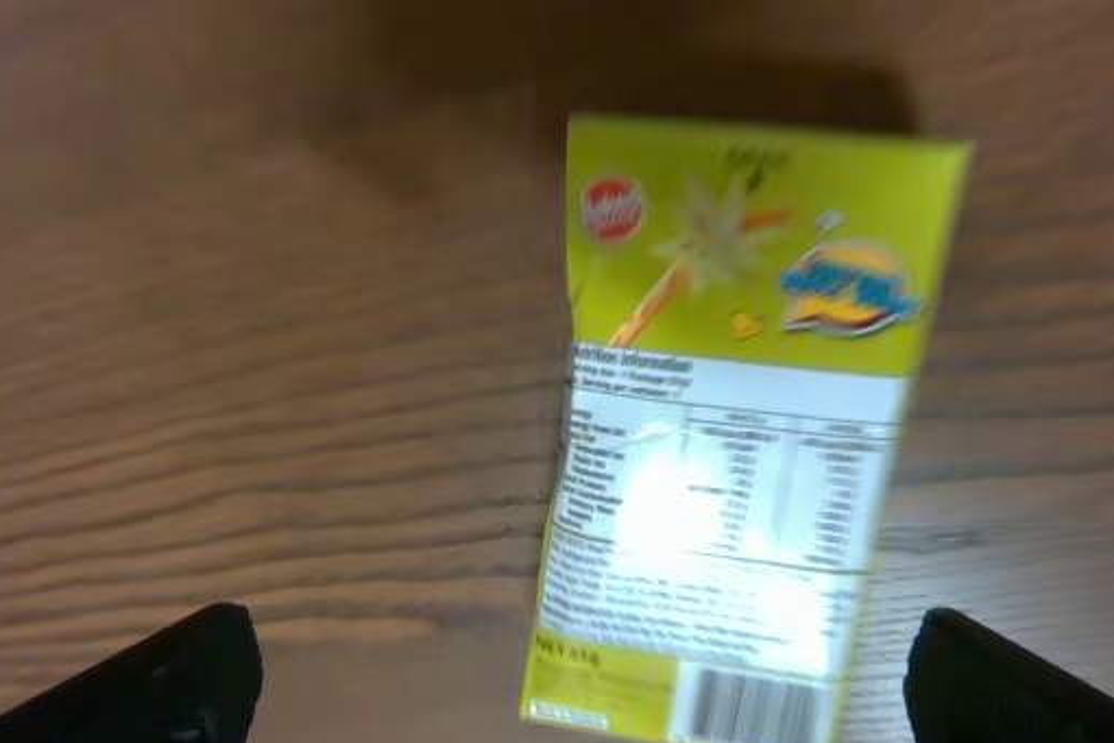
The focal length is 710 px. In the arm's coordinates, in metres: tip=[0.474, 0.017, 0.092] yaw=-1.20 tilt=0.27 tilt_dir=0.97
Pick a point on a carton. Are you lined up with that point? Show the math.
Carton: pixel (733, 436)
Spot straight below the gripper: (616, 477)
Offset right in the image ≈ 0.026 m
Offset up in the image ≈ 0.010 m
Image right, in the arm's axes = (cos(yaw), sin(yaw)) = (cos(-1.20), sin(-1.20)) = (0.362, -0.932)
Image up, in the arm's axes = (-sin(yaw), cos(yaw)) = (0.932, 0.362)
Move = offset right × image right + offset up × image up = 0.026 × (0.362, -0.932) + 0.010 × (0.932, 0.362) = (0.019, -0.021) m
Goal = tip + move = (0.474, 0.017) + (0.019, -0.021) = (0.493, -0.004) m
Distance to move = √(0.019² + (-0.021)²) = 0.028 m
Lined up (within 0.02 m)? 0.028 ≥ 0.02, so no
